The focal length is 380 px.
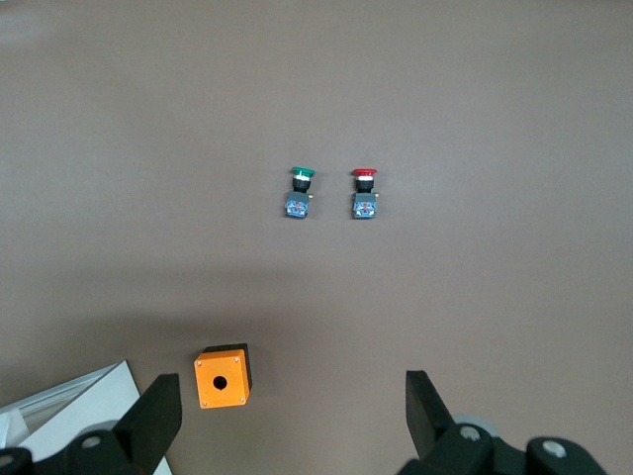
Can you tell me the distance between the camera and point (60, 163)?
632 millimetres

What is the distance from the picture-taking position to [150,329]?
25.70 inches

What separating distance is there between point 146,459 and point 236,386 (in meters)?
0.51

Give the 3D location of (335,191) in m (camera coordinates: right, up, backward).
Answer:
(0.028, 0.078, -0.631)

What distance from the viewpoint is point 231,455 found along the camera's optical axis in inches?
26.38

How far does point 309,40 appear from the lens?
2.008 ft

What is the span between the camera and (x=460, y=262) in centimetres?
63.8

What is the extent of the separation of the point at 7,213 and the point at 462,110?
2.547 feet

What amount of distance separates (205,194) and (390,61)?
1.215 feet

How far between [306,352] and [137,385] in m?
0.30

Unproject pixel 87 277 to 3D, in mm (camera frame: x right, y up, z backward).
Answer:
(-394, -66, -647)

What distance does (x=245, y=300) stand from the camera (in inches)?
25.47

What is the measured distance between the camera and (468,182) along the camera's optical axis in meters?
0.63

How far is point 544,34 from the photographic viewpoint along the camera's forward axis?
607mm

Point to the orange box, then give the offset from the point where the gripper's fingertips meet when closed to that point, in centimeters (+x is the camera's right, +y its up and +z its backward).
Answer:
(223, 376), offset (-13.9, -15.6, -43.4)
